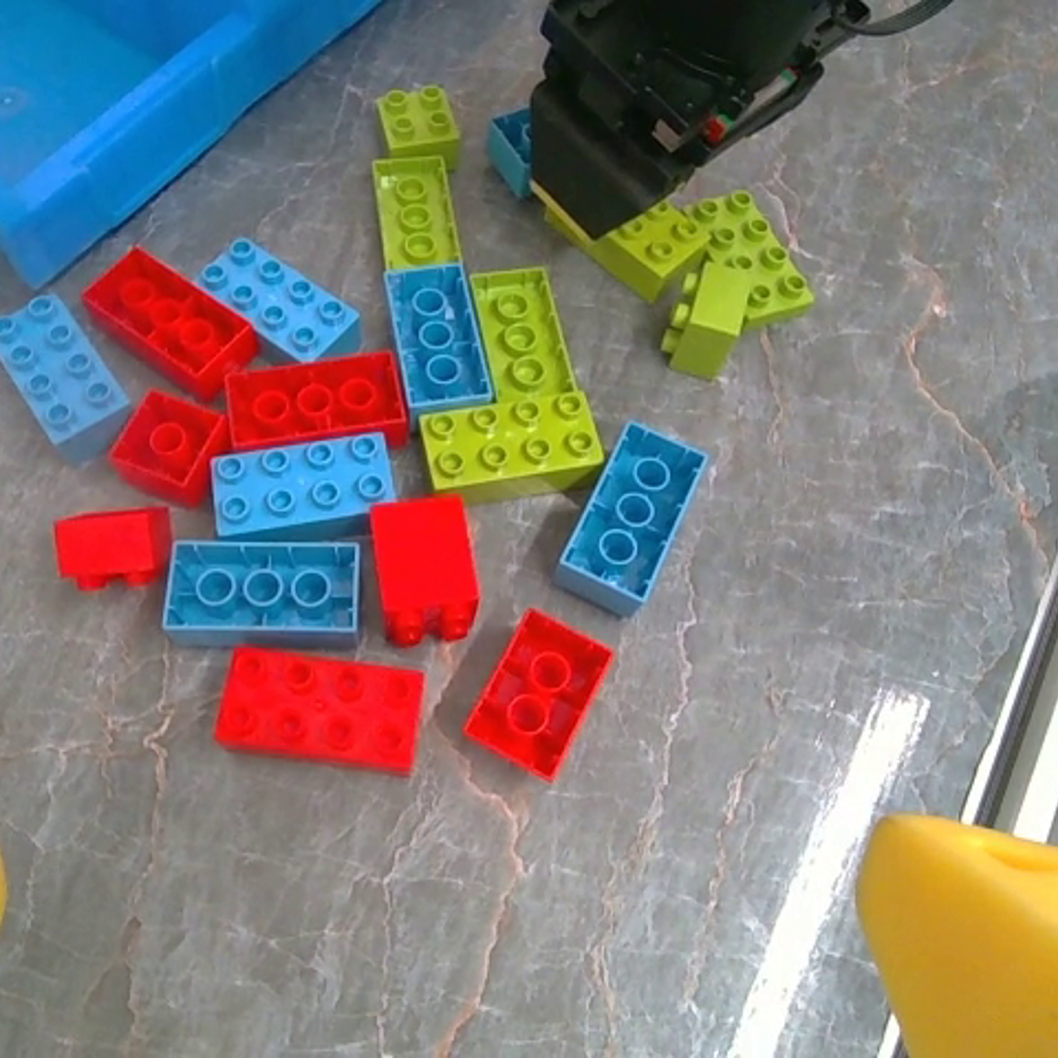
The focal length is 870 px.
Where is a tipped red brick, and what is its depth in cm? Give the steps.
Location: (424, 567)
Opposite edges: (416, 498), (435, 638)
Size in the image = √((435 − 416)² + (638 − 498)²) = 141 px
Real size ≈ 5.0 cm
Depth = focal length × real size / size in the image = 870 × 5.0 / 141 = 30.9 cm
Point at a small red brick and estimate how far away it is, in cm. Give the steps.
Location: (538, 695)
Opposite edges: (505, 759), (574, 631)
Size in the image = √((574 − 505)² + (759 − 631)²) = 145 px
Real size ≈ 4.8 cm
Depth = focal length × real size / size in the image = 870 × 4.8 / 145 = 28.8 cm
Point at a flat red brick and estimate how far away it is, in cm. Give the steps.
Location: (320, 706)
Opposite edges: (220, 694), (419, 723)
Size in the image = √((419 − 220)² + (723 − 694)²) = 201 px
Real size ≈ 6.5 cm
Depth = focal length × real size / size in the image = 870 × 6.5 / 201 = 28.1 cm
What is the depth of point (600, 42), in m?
0.270
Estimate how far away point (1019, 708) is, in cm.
30.0
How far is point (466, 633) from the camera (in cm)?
30.0
